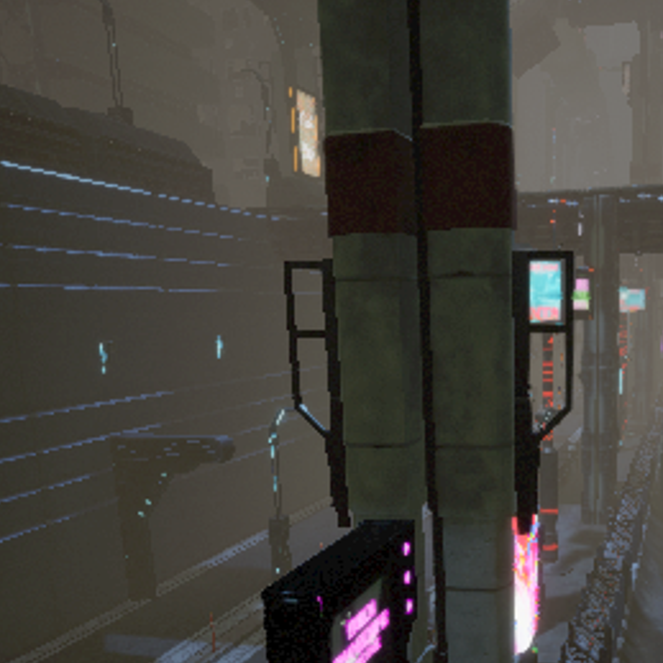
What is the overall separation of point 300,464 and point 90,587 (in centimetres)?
1333

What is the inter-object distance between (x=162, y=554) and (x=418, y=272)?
63.1ft

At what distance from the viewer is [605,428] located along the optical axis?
95.8 ft

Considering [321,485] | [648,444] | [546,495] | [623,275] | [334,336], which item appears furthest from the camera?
[623,275]

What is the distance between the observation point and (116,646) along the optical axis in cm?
2122

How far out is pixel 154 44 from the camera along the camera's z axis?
4735cm

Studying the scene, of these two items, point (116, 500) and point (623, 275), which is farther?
point (623, 275)

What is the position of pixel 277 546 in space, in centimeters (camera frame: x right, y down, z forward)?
(-148, 628, 2354)

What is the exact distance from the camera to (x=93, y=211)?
2521 centimetres

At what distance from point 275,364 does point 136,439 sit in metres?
10.6

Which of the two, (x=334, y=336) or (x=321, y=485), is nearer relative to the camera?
(x=334, y=336)

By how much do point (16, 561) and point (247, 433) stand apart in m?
11.4

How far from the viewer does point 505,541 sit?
31.9 ft

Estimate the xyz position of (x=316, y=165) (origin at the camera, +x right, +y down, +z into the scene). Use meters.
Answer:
(-0.32, -7.59, 42.77)

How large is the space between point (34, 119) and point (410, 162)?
654 inches

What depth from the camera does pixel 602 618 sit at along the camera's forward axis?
58.0 ft

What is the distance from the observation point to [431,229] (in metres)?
9.80

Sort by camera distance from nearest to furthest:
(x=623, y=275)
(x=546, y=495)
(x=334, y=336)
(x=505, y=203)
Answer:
(x=505, y=203) → (x=334, y=336) → (x=546, y=495) → (x=623, y=275)

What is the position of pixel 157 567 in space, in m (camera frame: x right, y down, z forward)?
(-5.40, 7.62, 26.49)

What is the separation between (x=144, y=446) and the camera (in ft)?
79.8

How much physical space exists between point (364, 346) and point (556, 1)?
200ft

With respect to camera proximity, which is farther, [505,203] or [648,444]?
[648,444]

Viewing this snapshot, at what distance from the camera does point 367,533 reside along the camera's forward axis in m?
7.98
